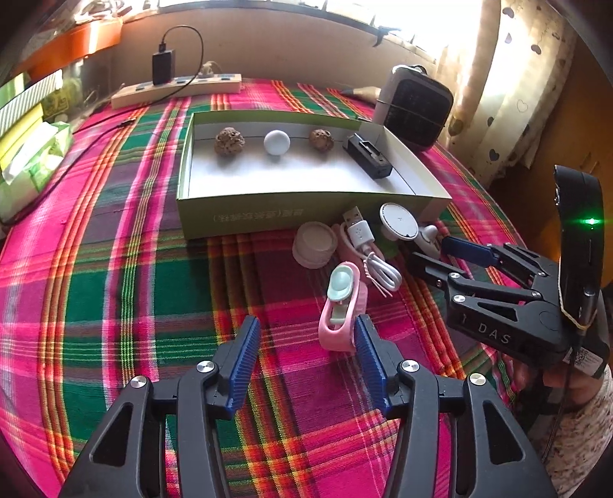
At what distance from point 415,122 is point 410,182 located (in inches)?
5.34

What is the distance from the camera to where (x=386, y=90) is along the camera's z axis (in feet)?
0.880

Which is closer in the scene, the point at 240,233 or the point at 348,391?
the point at 348,391

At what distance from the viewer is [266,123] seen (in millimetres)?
225

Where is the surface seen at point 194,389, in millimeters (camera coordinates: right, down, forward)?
(-37, 42, 63)

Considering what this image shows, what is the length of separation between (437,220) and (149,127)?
1.220 feet

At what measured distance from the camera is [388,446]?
0.325ft

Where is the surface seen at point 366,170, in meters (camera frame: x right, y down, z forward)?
(0.066, -0.100, 0.244)

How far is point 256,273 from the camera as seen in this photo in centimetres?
14.6

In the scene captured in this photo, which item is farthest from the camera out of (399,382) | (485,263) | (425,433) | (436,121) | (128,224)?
(436,121)

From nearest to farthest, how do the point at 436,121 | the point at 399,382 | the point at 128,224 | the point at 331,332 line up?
the point at 399,382
the point at 331,332
the point at 128,224
the point at 436,121

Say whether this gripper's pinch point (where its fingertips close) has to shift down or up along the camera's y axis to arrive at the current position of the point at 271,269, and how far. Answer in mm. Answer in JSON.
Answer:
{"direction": "up", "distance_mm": 29}

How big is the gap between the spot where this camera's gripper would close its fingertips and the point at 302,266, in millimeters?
41

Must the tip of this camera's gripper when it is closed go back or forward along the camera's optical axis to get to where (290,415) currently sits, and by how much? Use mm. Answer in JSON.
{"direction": "back", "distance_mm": 28}

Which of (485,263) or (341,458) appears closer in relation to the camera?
(341,458)

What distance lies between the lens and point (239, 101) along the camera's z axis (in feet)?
0.997

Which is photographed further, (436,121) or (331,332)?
(436,121)

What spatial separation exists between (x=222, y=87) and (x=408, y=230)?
0.387m

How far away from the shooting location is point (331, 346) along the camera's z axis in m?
0.117

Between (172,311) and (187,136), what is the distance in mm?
139

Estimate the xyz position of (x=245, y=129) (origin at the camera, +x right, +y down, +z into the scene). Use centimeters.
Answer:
(-6.7, -14.3, 22.3)

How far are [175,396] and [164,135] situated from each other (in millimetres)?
273

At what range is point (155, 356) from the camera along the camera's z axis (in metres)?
0.101

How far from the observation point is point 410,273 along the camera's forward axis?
0.568 ft

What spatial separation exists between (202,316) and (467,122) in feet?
2.125

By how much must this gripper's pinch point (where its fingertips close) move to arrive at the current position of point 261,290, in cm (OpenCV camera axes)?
(-2.7, -1.7, 0.9)

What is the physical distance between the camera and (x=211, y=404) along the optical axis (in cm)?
6.2
